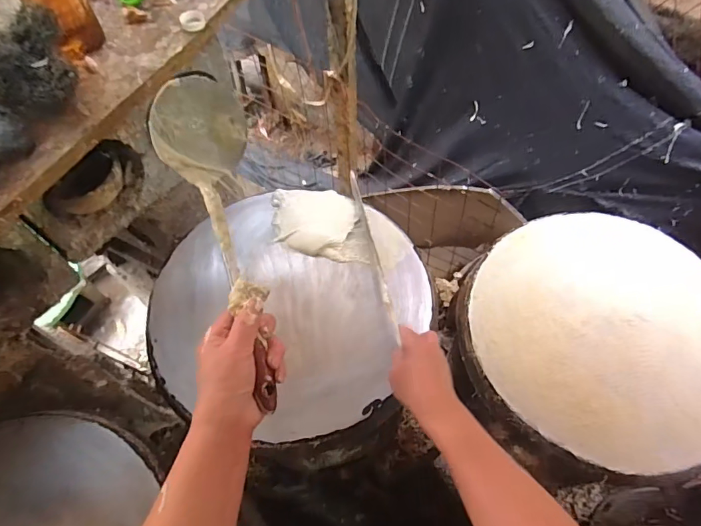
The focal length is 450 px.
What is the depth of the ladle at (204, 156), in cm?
44.5
